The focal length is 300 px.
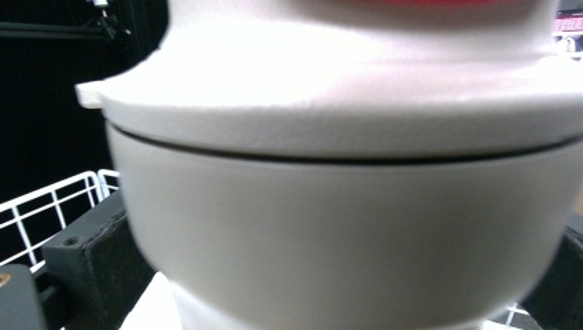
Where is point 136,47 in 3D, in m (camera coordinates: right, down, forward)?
(-0.503, -0.383, 0.970)

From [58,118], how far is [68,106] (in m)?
0.049

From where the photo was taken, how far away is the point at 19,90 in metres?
0.844

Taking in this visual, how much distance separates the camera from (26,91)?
0.856 m

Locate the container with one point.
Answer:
(344, 200)

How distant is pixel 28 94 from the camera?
85.8cm

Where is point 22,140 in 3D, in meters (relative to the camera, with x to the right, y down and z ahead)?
(-0.779, -0.069, 0.861)

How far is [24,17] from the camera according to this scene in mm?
837

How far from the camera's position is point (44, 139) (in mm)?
902

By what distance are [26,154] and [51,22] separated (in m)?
0.400

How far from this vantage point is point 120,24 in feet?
3.183

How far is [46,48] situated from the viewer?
87.9cm

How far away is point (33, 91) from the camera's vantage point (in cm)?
86.9
